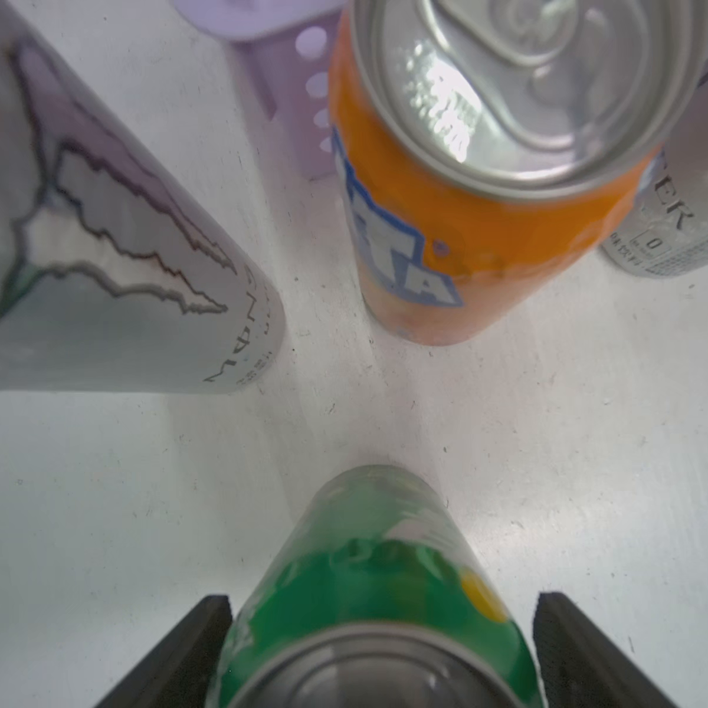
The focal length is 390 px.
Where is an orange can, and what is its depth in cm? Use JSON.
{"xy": [504, 111], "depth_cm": 6.1}
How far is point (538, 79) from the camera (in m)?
0.062
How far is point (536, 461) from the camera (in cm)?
17.4
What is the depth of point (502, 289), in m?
0.083
